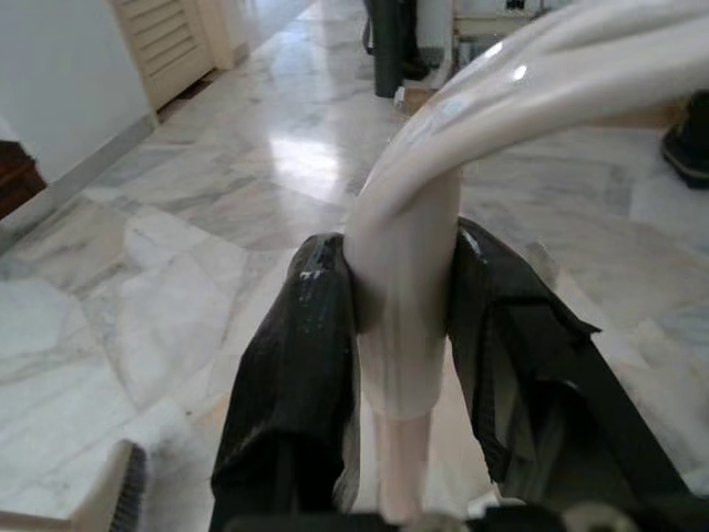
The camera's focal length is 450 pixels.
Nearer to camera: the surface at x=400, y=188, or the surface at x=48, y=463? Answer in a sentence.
The surface at x=400, y=188 is the nearer one.

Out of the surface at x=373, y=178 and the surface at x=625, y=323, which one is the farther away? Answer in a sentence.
It would be the surface at x=625, y=323.

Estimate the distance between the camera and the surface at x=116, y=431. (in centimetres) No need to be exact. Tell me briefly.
About 91 centimeters.

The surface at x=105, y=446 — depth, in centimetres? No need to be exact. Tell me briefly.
Roughly 89 centimeters from the viewpoint.

